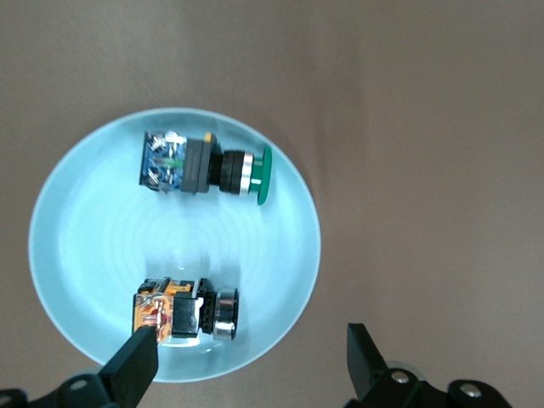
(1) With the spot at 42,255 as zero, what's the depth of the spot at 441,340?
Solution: Roughly 7.1 centimetres
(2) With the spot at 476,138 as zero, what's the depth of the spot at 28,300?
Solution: Roughly -3.5 centimetres
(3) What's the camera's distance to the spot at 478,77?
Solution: Roughly 25.1 centimetres
